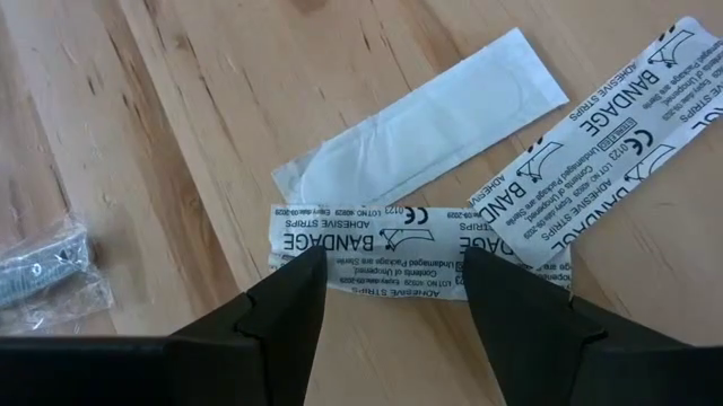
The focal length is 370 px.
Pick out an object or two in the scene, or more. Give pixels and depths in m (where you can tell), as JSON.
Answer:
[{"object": "blank white strip", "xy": [424, 113], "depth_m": 0.117}, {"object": "small clear packet", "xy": [45, 266]}, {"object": "wooden table", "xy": [170, 147], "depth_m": 0.126}, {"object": "printed bandage strip", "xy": [418, 253], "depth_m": 0.111}]

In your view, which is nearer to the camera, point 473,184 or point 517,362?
point 517,362

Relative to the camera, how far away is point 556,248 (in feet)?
0.35

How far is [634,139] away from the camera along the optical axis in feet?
0.36

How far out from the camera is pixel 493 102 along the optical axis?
115 millimetres

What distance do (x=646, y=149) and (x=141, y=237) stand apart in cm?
16.3

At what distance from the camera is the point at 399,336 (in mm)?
110

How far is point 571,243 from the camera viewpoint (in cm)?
10.8

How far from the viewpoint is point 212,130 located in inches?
4.92

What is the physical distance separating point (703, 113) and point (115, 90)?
0.19 meters

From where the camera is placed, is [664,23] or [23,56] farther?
[23,56]

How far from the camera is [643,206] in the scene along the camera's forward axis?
0.352 ft

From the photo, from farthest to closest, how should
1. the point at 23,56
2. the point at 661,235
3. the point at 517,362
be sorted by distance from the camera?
the point at 23,56
the point at 661,235
the point at 517,362

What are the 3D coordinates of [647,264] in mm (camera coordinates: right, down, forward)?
(83, 17, 105)

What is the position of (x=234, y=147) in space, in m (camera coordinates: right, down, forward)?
(-0.044, -0.020, 0.123)

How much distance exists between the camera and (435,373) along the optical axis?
0.11 meters

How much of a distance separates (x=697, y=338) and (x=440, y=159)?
8.8 cm

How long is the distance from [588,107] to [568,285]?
5.5cm
